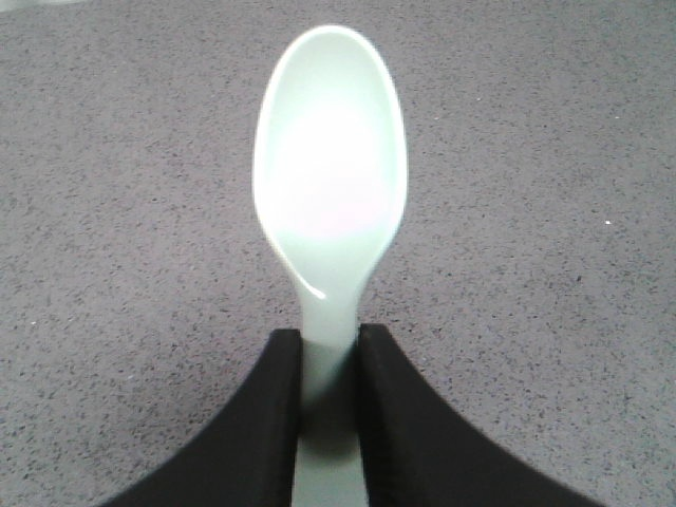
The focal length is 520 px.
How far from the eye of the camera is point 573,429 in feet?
1.230

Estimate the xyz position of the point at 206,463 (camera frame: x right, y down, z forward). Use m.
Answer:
(-0.015, 0.030, 0.068)

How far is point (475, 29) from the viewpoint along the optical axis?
1.816 ft

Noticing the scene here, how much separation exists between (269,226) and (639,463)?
37.0 centimetres

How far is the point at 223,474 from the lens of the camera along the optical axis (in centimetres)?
6.5

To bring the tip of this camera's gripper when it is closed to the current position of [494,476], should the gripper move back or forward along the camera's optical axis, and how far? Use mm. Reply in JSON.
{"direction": "back", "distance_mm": 56}

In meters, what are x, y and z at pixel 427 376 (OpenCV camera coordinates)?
(0.074, 0.107, 0.384)

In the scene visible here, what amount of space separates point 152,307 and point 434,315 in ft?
0.698

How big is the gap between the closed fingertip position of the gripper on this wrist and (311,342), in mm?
6

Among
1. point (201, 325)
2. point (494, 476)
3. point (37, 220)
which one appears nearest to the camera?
point (494, 476)

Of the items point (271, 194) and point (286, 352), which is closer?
point (286, 352)

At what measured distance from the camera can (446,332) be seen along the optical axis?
400mm

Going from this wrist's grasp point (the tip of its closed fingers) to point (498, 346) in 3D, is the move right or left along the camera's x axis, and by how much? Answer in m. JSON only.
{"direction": "right", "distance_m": 0.130}

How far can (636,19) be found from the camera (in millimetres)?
579

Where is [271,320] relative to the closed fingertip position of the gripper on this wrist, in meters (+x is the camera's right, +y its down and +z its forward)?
(-0.040, 0.037, 0.272)

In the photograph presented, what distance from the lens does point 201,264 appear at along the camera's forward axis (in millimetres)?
408

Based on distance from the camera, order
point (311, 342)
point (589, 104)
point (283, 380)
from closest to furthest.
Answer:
point (283, 380) < point (311, 342) < point (589, 104)

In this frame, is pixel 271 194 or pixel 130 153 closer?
pixel 271 194

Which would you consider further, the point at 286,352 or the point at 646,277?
the point at 646,277

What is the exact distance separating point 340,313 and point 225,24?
1.572 feet

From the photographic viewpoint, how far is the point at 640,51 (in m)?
0.557

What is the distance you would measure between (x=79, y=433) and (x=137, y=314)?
3.35 inches

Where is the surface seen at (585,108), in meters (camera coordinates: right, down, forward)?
(0.253, -0.119, 0.514)

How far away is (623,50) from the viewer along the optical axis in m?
0.556

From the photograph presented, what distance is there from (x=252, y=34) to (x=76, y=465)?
1.323 feet

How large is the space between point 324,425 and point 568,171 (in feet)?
1.430

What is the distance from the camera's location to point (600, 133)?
50.0 centimetres
